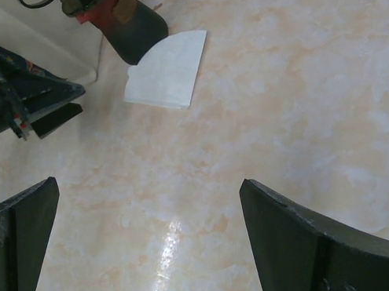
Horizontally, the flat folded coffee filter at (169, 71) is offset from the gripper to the right.
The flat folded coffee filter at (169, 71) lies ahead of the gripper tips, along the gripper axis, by 28.3cm.
